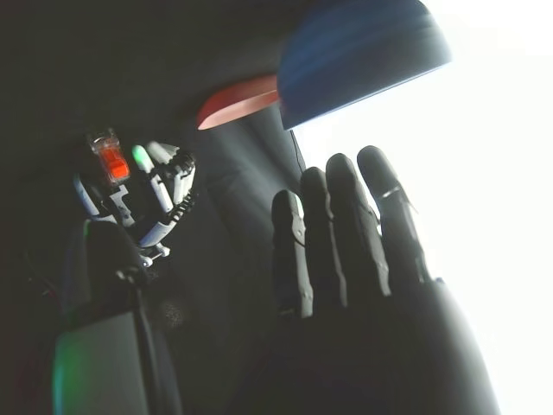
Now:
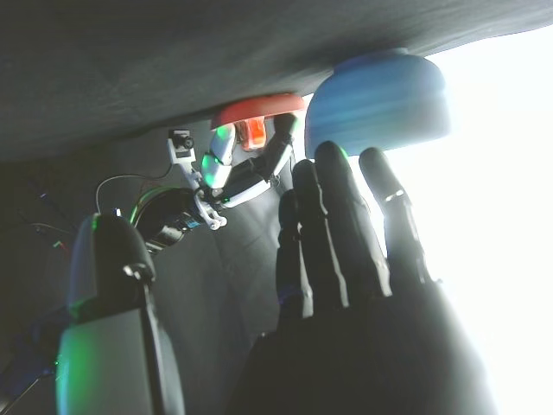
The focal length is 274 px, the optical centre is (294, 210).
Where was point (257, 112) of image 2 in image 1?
[238, 98]
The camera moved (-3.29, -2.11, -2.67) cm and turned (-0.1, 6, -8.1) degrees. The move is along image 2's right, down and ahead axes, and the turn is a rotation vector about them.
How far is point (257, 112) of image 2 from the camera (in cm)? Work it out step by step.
Match in image 1: (238, 98)
Lens distortion: small
Without the rotation = (238, 98) rotated by (0.1, -6, 8.1) degrees = (224, 86)
Parallax in x = 224 - 257 = -33 px
Pixels from centre = 224 - 294 = -70 px
Depth = (focal length × move right - pixels from centre × move ahead) / parallax = (274 × (-3.29) - (-70) × (-2.67)) / (-33) = (-901.46 - 186.9) / (-33) = -1088.36 / (-33) = 33.0 cm
